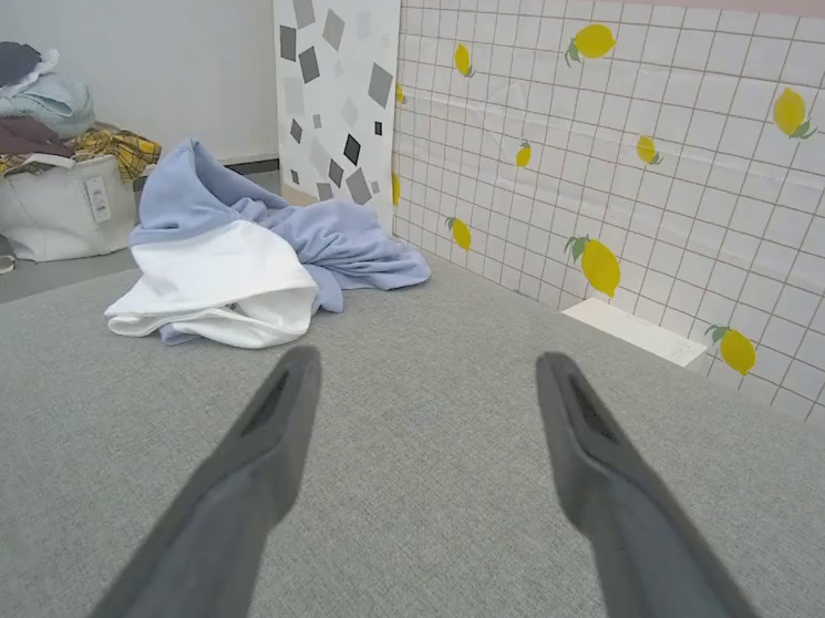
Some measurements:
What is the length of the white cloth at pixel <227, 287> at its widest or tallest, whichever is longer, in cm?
12.7 cm
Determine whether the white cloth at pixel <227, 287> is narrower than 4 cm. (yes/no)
no
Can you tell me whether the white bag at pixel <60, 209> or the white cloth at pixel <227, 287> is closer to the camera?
the white cloth
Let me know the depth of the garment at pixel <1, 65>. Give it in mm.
1193 mm
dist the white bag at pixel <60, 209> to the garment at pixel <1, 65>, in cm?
33.4 cm
